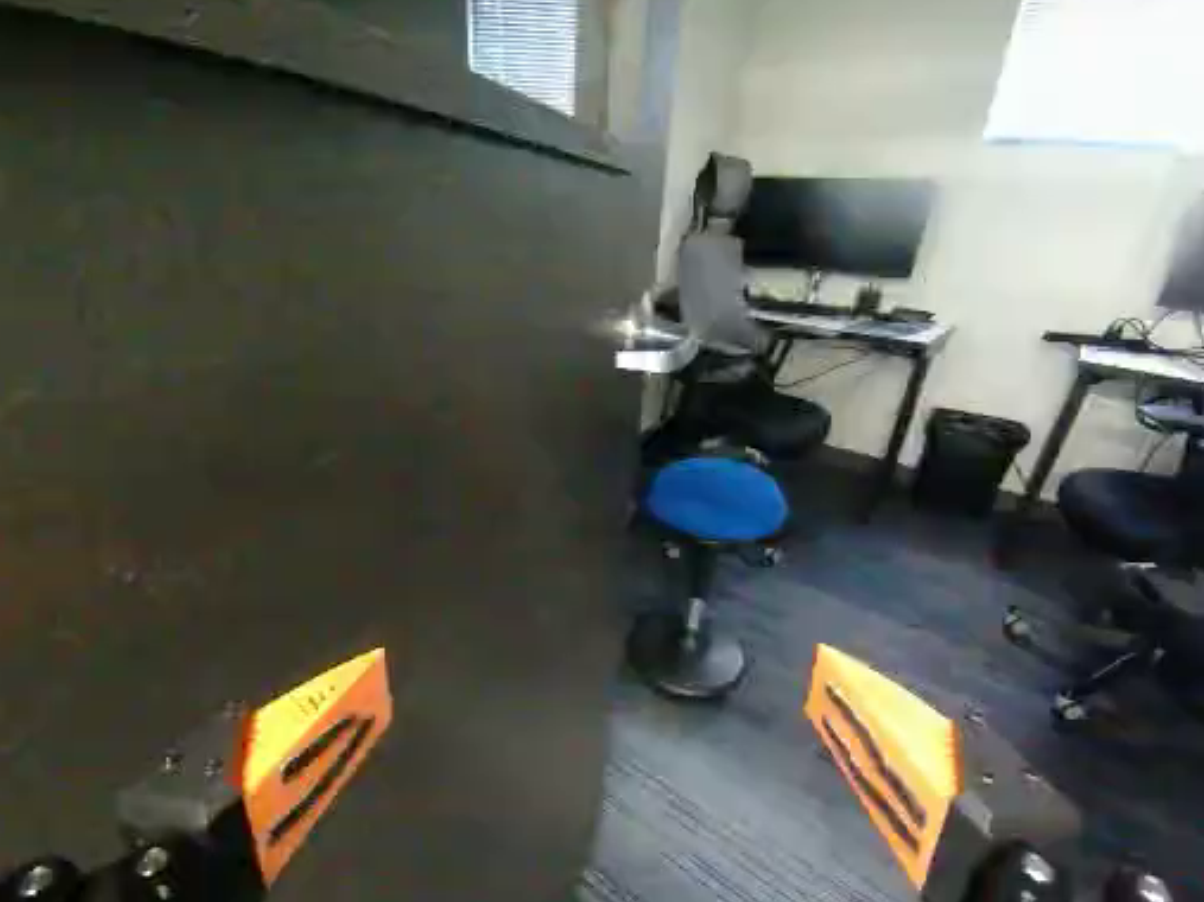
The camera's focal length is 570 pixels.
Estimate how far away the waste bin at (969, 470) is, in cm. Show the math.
Physical size ≈ 41.8 cm
Edges: (959, 513), (982, 415)
Apparent size = √((982 − 959)² + (513 − 415)²) = 101 px
Distance = focal length × physical size ÷ apparent size = 570 × 41.8 ÷ 101 = 235.9 cm
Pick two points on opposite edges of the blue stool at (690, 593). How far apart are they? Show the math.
Physical size ≈ 60.3 cm
Edges: (663, 691), (728, 458)
Apparent size = √((728 − 663)² + (691 − 458)²) = 242 px
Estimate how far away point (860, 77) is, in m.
2.33
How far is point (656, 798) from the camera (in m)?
1.22
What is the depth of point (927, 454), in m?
2.47
